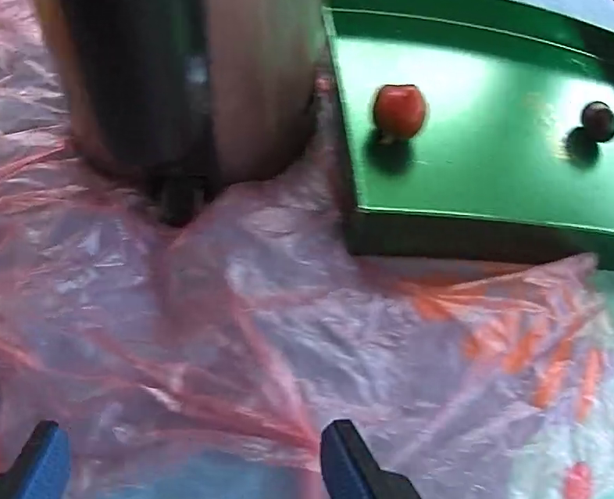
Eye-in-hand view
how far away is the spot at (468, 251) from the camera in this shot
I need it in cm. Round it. The spot at (468, 251) sits about 22 centimeters away.
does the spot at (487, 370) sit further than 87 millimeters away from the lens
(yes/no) Yes.
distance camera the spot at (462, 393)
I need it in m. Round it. About 0.18 meters from the camera.
